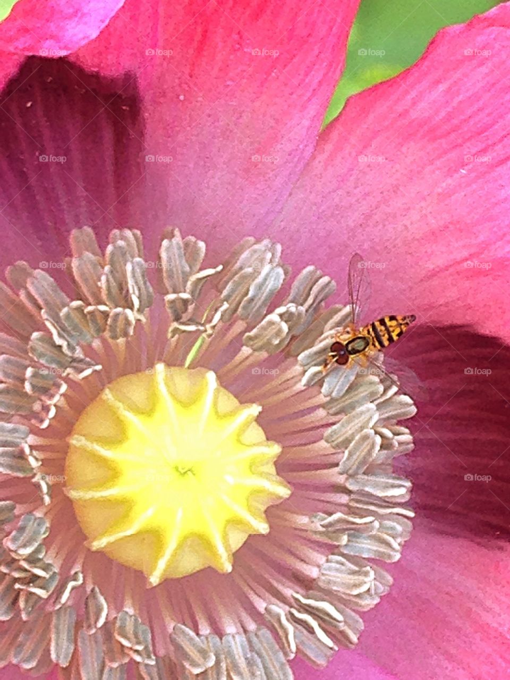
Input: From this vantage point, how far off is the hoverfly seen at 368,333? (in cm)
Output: Approximately 13.1 cm
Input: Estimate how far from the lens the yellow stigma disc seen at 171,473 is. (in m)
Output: Approximately 0.130 m
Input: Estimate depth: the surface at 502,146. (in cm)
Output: Approximately 13.1 cm
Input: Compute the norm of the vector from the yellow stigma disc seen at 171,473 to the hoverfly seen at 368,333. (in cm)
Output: Approximately 1.9 cm
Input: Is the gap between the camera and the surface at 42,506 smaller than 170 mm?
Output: Yes
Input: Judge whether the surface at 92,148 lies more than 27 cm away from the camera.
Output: No
